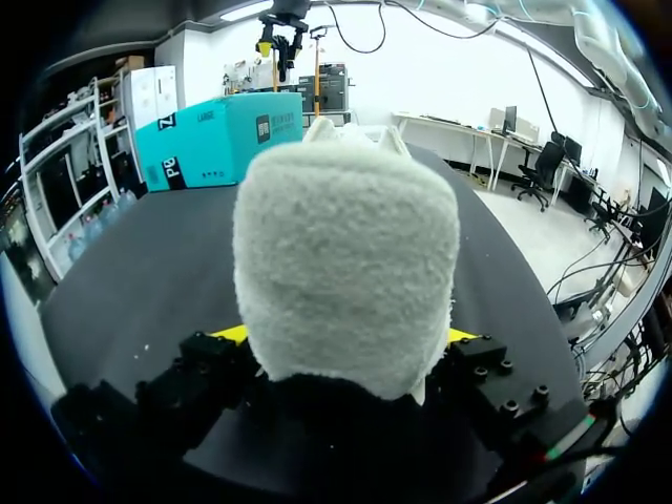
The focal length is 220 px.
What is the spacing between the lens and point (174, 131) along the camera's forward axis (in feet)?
0.897

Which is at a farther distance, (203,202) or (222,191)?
(222,191)

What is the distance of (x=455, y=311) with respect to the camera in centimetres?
14.3

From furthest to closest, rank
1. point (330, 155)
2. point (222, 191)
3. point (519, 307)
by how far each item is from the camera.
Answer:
point (222, 191)
point (519, 307)
point (330, 155)

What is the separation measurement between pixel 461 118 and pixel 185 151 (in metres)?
3.272

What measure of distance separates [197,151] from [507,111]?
3.450 m

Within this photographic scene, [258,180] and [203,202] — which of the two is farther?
[203,202]

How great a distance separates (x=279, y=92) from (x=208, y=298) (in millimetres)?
488

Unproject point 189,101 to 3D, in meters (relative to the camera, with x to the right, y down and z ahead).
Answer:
(-2.238, -2.151, 2.145)

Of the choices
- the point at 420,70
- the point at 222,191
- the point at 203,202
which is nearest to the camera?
the point at 203,202

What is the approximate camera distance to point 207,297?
15.2cm

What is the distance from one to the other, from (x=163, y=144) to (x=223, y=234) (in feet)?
0.947

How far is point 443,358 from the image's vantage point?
0.074 metres

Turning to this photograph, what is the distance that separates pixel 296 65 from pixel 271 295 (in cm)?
313.2

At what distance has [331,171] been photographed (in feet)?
0.133

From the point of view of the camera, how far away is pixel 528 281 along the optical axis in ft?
0.531

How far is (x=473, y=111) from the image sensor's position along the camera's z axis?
7.418ft

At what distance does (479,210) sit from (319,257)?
314mm

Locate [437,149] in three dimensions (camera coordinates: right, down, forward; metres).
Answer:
(1.391, -1.406, 2.763)

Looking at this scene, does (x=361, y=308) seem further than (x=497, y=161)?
No

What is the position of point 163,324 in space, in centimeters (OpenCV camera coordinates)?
(-14.2, 6.2, 12.6)

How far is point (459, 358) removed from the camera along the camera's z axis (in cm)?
6.3

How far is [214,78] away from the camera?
7.375 feet
